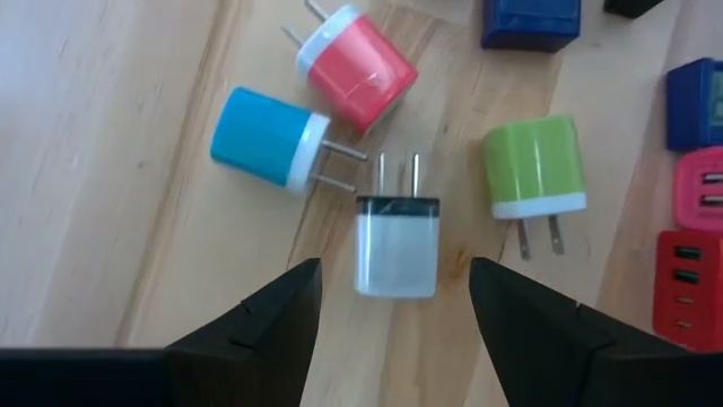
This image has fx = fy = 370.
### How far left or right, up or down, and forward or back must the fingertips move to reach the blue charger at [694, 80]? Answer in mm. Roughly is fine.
right by 121, then up by 53, then forward by 57

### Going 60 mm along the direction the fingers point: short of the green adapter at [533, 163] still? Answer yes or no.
No.

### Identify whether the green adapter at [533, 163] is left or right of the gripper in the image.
right

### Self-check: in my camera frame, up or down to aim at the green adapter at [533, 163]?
up

